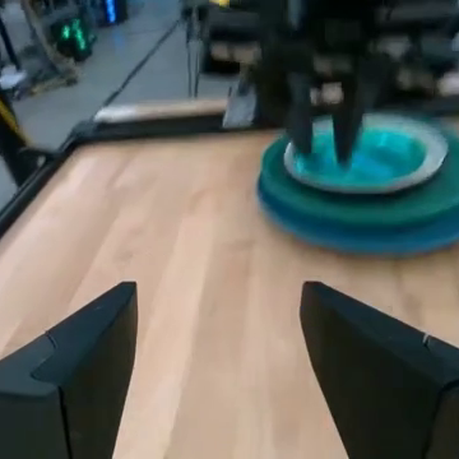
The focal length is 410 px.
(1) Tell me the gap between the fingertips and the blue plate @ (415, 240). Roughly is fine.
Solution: roughly 378 mm
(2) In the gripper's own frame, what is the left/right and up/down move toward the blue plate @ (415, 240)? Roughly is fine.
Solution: right: 224 mm / down: 92 mm
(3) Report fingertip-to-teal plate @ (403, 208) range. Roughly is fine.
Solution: roughly 401 mm
